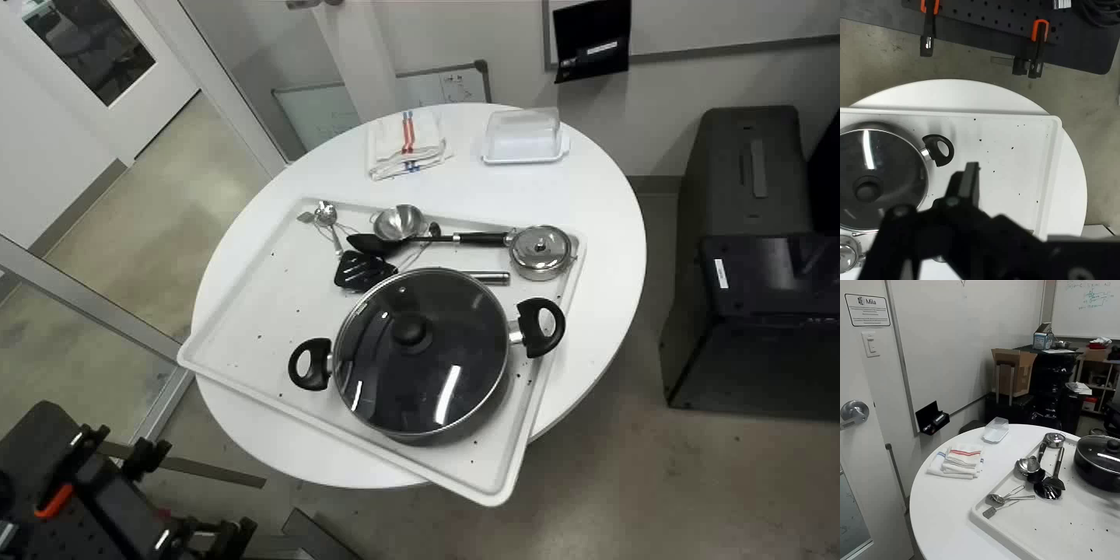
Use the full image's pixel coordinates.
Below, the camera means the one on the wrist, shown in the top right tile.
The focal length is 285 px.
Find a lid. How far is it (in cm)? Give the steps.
Location: (881, 167)
Edge pixels: (840, 134), (882, 208)
Span in pixels = √((882 − 840)² + (208 − 134)²) = 85 px
Physical span ≈ 19.7 cm
Distance from the camera = focal length × physical span / span in pixels = 285 × 19.7 / 85 = 66.1 cm
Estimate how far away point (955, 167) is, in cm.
77.1
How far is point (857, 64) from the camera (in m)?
1.376
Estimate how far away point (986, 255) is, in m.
0.093
